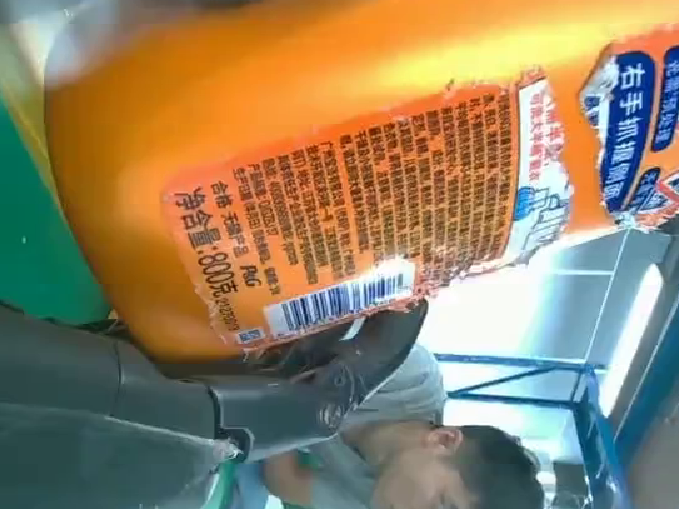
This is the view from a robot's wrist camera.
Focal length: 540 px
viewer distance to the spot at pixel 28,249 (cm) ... 37
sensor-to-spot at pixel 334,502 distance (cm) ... 93
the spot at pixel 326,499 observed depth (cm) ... 94
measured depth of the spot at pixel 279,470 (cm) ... 97
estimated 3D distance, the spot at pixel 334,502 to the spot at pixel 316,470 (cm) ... 6
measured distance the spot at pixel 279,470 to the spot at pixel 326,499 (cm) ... 10
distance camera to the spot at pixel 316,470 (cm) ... 94
